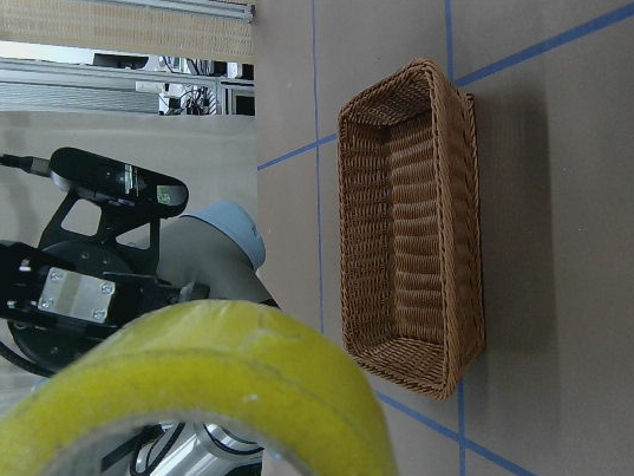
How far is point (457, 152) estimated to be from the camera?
0.548 meters

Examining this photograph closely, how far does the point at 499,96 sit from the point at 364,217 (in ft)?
0.834

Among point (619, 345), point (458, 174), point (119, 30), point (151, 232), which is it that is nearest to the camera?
point (151, 232)

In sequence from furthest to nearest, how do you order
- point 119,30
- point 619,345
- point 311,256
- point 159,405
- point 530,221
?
point 119,30, point 311,256, point 530,221, point 619,345, point 159,405

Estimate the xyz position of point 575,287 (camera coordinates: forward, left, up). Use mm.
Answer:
(463, -220, -42)

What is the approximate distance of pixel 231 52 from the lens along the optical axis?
1.836m

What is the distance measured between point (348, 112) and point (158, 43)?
128.3cm

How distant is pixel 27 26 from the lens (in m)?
1.609

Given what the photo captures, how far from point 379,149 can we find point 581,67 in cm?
31.8

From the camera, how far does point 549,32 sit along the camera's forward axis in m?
0.475

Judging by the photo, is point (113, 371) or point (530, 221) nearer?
point (113, 371)

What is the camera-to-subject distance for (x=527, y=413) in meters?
0.524

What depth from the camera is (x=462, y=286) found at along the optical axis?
54.5cm

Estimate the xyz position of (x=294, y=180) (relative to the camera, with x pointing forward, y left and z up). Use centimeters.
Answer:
(111.3, 4.6, 11.9)

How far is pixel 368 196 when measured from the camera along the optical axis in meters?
0.734

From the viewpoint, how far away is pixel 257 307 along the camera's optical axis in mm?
139

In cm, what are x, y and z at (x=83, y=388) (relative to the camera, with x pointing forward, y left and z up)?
(10.5, 4.4, -2.8)

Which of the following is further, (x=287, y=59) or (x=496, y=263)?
(x=287, y=59)

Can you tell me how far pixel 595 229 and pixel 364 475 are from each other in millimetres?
410

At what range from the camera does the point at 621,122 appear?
0.414m

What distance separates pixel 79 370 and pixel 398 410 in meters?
0.694

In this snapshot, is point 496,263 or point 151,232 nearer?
point 151,232

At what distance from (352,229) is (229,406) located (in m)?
0.632
